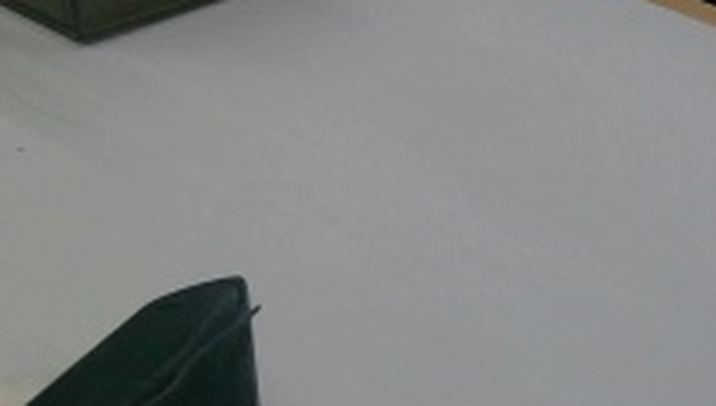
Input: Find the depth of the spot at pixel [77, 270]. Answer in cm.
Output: About 20.0 centimeters.
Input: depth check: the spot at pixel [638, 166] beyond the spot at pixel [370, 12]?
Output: No.
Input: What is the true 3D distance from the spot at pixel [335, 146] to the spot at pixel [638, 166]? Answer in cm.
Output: About 11.0 centimeters.
